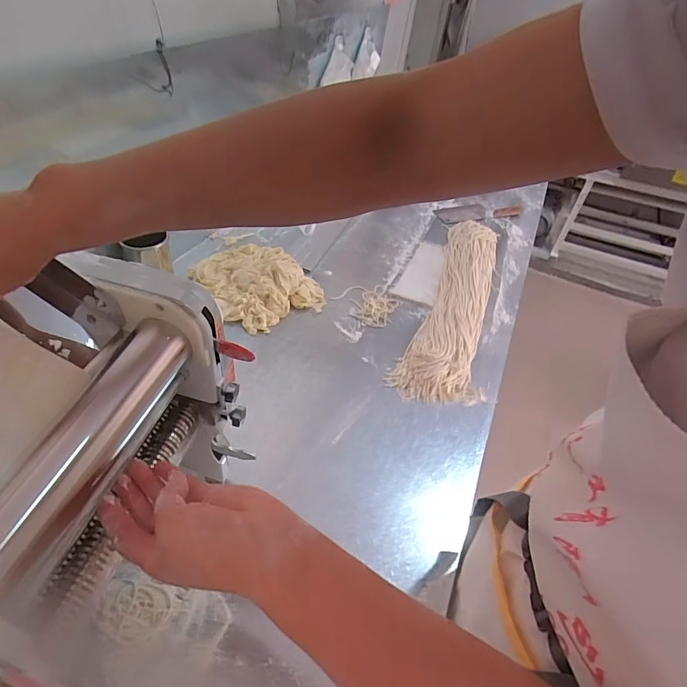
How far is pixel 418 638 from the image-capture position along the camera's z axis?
0.918 ft

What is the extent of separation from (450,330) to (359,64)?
1243 mm

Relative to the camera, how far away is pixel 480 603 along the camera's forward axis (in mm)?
513

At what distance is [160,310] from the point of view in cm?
39.3

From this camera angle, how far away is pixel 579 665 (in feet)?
1.072

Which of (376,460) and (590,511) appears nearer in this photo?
(590,511)

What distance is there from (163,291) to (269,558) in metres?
0.249

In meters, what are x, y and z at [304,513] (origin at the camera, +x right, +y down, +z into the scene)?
(-0.059, 0.248, 0.635)

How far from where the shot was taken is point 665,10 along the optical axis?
19.5 cm

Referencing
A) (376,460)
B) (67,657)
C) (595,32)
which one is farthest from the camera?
(376,460)

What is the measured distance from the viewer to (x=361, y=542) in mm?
620

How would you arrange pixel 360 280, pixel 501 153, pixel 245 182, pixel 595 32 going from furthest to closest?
pixel 360 280 > pixel 245 182 > pixel 501 153 > pixel 595 32

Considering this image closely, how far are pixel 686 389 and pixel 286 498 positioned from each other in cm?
53.2

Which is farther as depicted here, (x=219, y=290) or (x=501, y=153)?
(x=219, y=290)

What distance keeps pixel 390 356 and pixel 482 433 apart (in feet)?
0.773

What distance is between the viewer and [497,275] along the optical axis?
1224 mm

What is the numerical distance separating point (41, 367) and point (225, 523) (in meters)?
0.212

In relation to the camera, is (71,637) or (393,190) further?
(71,637)

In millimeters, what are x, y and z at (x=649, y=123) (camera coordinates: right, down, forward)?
(150, -108, 216)

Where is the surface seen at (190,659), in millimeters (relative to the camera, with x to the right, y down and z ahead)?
(-177, 365, 499)

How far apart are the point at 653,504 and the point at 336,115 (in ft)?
0.962

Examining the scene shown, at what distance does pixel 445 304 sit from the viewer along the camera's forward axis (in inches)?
40.04

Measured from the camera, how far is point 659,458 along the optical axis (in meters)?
0.229
